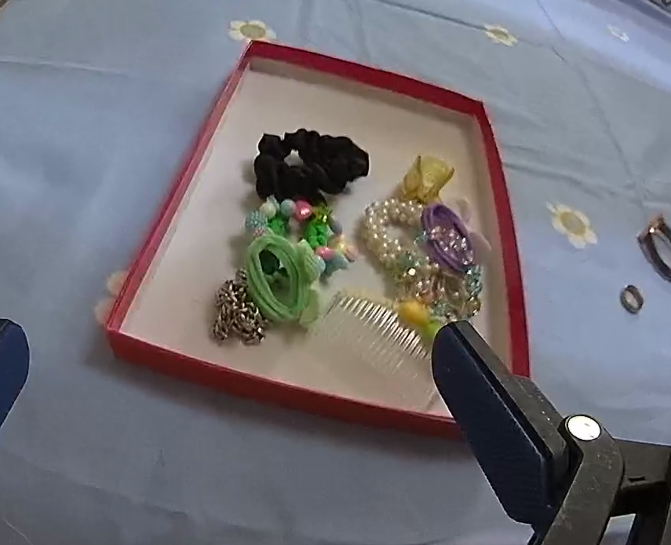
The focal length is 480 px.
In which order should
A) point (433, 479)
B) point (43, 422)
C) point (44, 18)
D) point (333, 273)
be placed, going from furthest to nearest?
point (44, 18) → point (333, 273) → point (433, 479) → point (43, 422)

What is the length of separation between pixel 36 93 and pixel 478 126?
1.221 ft

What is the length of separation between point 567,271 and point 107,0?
0.503 m

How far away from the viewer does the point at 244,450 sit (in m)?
0.215

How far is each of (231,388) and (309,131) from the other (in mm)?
184

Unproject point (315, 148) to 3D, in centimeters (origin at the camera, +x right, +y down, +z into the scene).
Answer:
(-1.3, -8.3, 31.8)

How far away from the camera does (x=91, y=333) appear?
223 millimetres

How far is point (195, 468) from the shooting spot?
204 millimetres

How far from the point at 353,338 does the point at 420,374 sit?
4.2 cm

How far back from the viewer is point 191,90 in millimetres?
351

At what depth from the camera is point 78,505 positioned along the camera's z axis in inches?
7.03

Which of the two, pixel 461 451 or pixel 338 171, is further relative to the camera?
pixel 338 171

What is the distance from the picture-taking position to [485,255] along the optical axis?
0.293 m

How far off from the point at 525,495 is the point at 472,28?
0.573 m

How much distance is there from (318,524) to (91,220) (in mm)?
212

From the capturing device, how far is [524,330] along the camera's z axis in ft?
0.864

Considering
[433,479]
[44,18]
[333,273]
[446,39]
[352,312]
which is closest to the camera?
[433,479]

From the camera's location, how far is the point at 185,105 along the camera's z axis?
33.9cm

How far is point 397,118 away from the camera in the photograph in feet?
1.281

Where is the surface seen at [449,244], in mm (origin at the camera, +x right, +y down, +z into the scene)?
(70, -15, 292)

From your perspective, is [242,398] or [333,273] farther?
[333,273]

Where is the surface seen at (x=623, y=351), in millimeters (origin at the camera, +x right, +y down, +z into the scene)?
(212, 65, 306)
